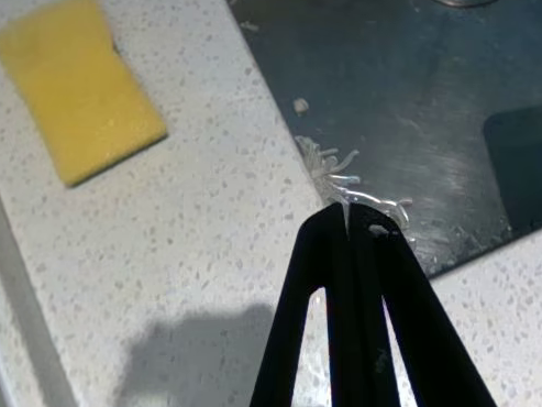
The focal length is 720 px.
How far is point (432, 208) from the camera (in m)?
0.595
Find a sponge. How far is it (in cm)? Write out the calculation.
Position in the image: (96, 116)
Opposite edges: (30, 110), (121, 61)
Size in pixels = sqrt((121 - 30)^2 + (110 - 61)^2) = 103 px
Physical size ≈ 5.2 cm
Distance = focal length * physical size / size in pixels = 720 * 5.2 / 103 = 36.3 cm
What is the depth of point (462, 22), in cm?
63.8
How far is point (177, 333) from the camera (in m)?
0.349
